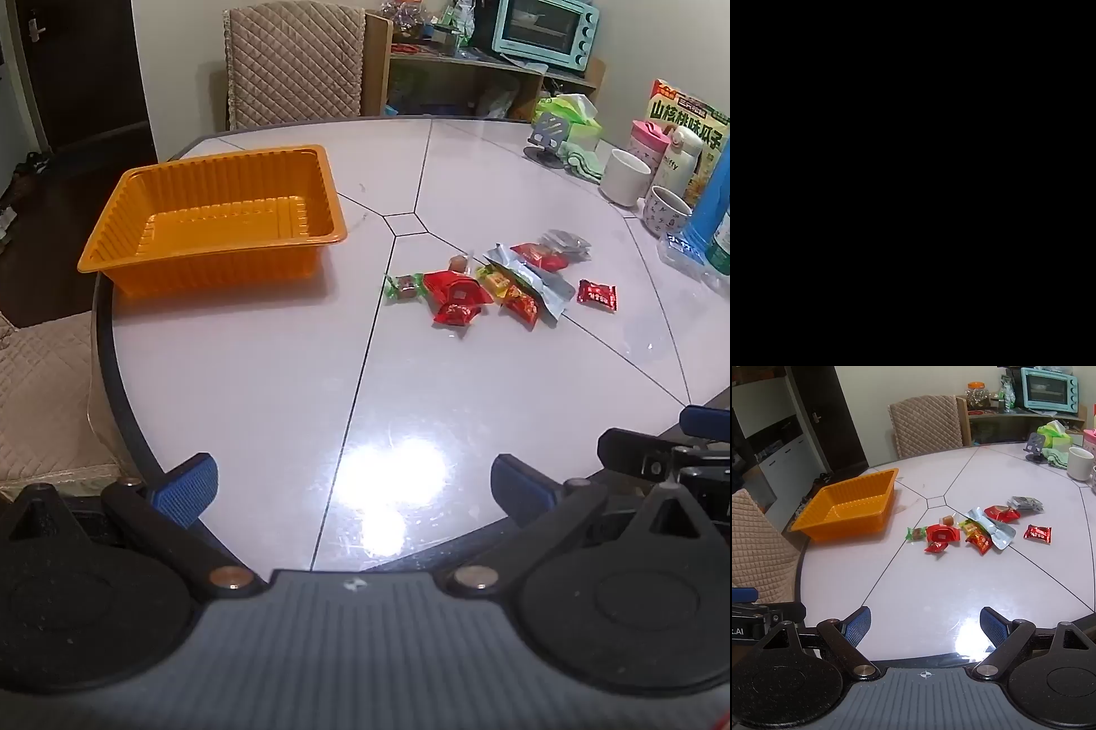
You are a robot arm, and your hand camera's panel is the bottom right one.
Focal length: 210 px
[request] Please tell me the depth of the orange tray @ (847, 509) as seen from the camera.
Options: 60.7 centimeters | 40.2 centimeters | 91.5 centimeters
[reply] 60.7 centimeters
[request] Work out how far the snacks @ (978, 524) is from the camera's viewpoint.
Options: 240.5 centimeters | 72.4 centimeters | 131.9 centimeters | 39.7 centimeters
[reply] 39.7 centimeters
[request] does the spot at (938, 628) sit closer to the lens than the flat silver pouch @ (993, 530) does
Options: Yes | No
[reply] Yes
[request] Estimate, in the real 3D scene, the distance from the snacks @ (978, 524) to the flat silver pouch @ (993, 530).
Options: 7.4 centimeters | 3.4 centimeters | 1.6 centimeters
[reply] 3.4 centimeters
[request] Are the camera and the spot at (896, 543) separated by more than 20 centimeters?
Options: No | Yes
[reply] Yes
